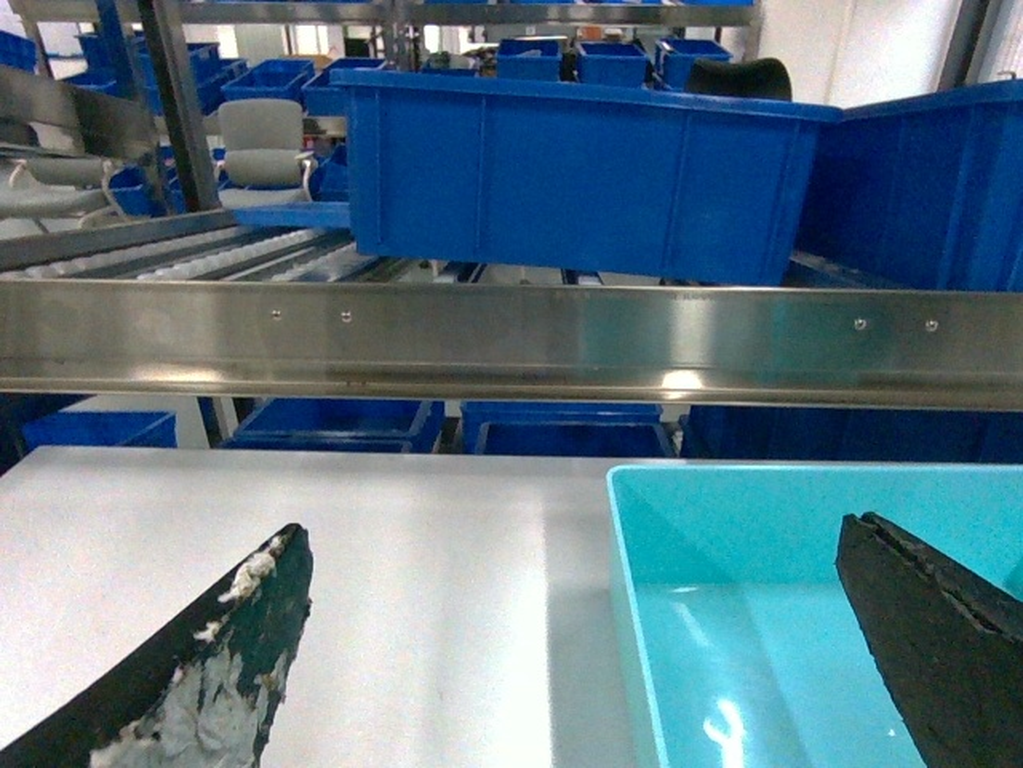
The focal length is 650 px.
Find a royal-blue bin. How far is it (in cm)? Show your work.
Location: (691, 191)
Opposite edges: (348, 159), (803, 195)
Apparent size = sqrt((803 - 348)**2 + (195 - 159)**2) = 456 px
True size ~ 43.7 cm
Distance from the camera = focal length * true size / apparent size = 650 * 43.7 / 456 = 62.3 cm
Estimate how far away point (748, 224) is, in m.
0.626
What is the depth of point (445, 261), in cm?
69.4
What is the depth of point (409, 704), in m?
0.378
